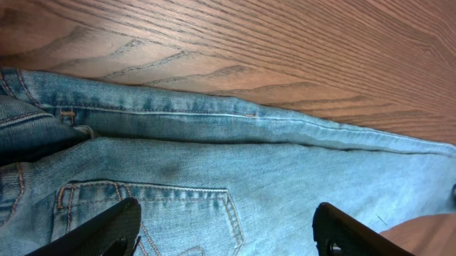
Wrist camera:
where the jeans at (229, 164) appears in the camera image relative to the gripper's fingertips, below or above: above
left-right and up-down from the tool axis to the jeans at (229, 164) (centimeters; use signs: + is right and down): [0.1, 4.8]
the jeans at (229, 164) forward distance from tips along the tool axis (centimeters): 10.2
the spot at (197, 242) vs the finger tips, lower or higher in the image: lower
